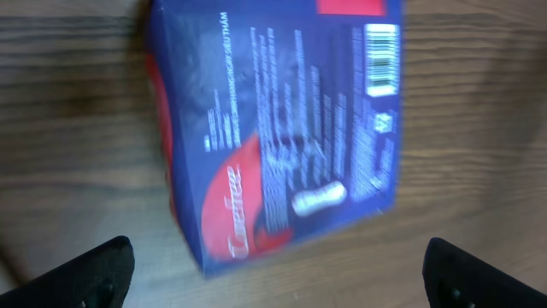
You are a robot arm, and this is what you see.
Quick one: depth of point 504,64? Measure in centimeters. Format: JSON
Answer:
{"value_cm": 26.9}
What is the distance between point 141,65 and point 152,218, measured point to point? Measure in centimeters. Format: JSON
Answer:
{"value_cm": 8.6}
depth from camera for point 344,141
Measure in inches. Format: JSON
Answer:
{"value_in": 5.3}
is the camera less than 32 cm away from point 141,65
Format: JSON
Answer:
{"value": true}
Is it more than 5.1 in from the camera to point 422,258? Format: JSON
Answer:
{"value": true}
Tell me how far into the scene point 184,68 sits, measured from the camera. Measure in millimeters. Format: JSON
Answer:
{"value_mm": 96}
